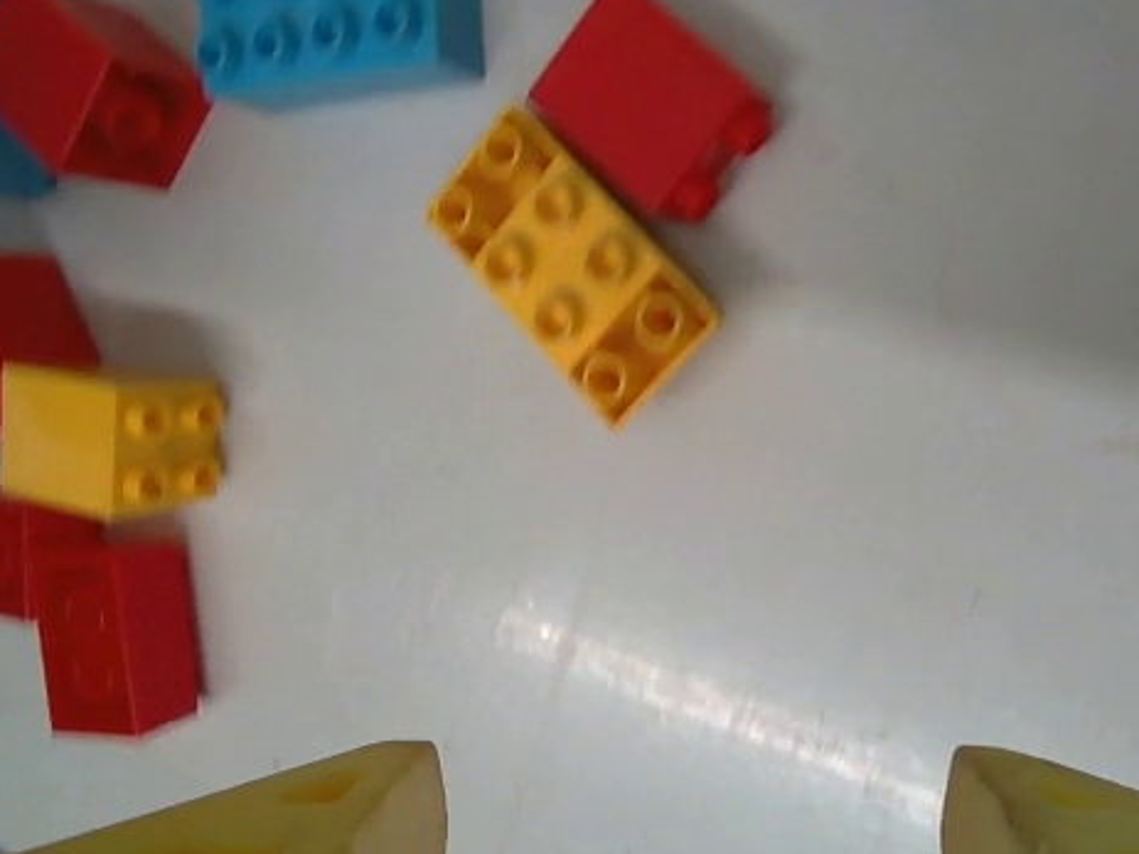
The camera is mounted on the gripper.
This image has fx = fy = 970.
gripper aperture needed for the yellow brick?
Roughly 3.1 cm
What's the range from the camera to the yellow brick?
Roughly 19.3 cm
